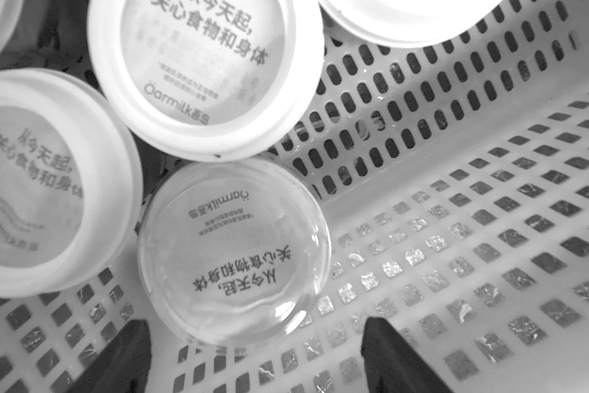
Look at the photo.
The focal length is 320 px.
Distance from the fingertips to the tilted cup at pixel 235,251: 31mm.
